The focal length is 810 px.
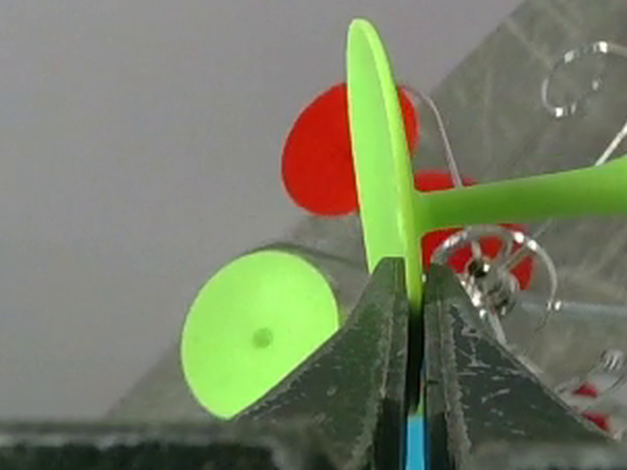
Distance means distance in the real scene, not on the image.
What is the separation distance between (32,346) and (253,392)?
0.427m

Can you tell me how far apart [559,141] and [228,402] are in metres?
0.495

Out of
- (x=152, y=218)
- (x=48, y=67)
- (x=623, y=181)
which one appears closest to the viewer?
(x=623, y=181)

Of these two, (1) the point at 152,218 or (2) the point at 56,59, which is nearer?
(2) the point at 56,59

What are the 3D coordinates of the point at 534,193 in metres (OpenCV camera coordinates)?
(0.043, -0.008, 0.152)

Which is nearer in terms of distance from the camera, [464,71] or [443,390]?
[443,390]

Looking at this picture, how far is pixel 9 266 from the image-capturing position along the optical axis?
0.673m

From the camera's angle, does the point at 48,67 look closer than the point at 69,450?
No

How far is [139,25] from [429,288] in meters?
0.541

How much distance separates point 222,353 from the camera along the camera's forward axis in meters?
0.367

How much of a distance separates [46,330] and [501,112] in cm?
46.0

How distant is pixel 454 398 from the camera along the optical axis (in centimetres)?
8.6

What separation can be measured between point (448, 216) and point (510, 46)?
2.391ft

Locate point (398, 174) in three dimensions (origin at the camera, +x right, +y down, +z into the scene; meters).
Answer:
(0.014, -0.010, 0.129)

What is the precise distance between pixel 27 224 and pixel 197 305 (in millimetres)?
331

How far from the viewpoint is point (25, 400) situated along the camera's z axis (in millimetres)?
754

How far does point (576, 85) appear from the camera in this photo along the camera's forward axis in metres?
0.764

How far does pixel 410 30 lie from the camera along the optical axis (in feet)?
2.557

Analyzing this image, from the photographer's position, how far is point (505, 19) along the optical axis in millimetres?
848

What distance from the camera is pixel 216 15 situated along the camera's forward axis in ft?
2.142

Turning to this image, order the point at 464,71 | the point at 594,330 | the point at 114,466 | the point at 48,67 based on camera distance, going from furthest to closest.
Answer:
the point at 464,71, the point at 594,330, the point at 48,67, the point at 114,466

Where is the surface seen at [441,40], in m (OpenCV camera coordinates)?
(0.132, -0.200, 0.813)

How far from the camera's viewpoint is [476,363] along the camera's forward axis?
0.317ft
